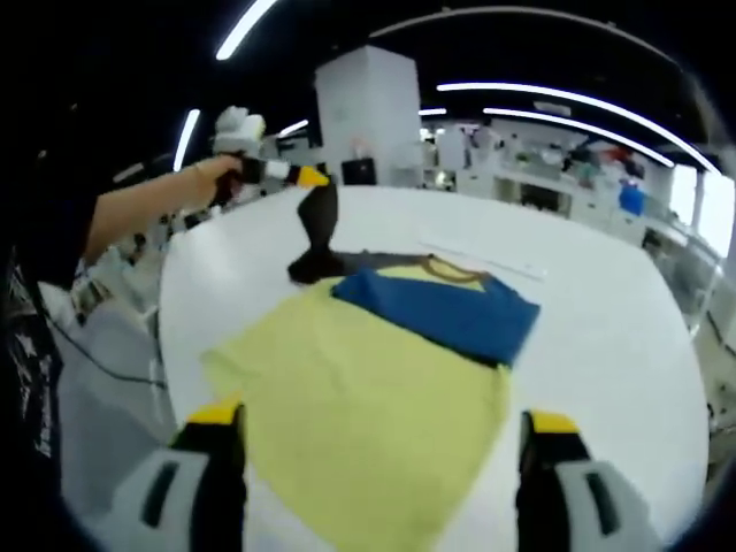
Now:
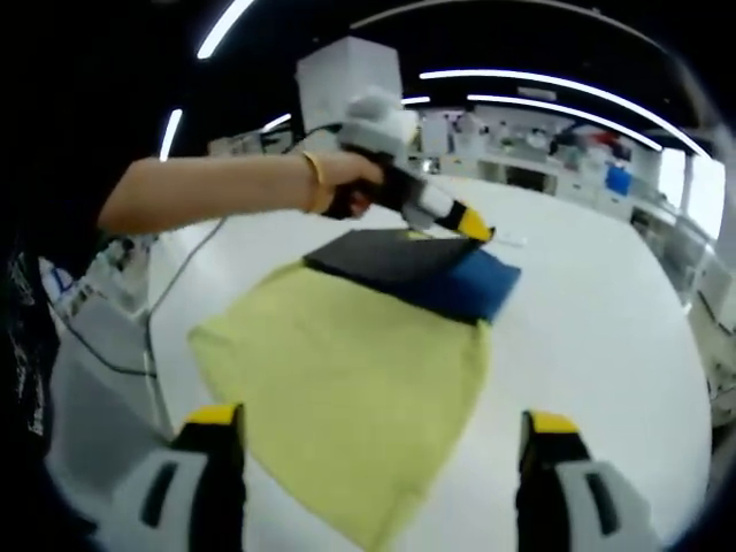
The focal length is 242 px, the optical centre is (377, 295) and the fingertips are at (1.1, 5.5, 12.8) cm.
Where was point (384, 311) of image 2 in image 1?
[406, 347]
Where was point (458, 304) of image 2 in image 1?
[478, 343]
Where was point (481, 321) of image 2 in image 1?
[501, 365]
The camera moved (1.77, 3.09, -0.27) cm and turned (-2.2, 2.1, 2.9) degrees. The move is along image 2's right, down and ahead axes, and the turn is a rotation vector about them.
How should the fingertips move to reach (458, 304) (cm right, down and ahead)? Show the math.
Match in image 1: (478, 343)
Lens distortion: too large to triangulate
Depth ≈ 27.3 cm
Right of the camera ≈ 9.5 cm
Down from the camera ≈ 1.1 cm
From the fingertips = (right, down, depth) − fingertips = (9.5, 1.1, 27.3) − (1.1, 5.5, 12.8) = (8.4, -4.4, 14.5) cm
Would closing now pinch that exact spot? no
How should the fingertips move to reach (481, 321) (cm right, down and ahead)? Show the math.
Match in image 1: (501, 365)
Lens distortion: too large to triangulate
Depth ≈ 24.4 cm
Right of the camera ≈ 11.3 cm
Down from the camera ≈ 2.8 cm
From the fingertips = (right, down, depth) − fingertips = (11.3, 2.8, 24.4) − (1.1, 5.5, 12.8) = (10.2, -2.7, 11.6) cm
Would closing now pinch that exact spot? no
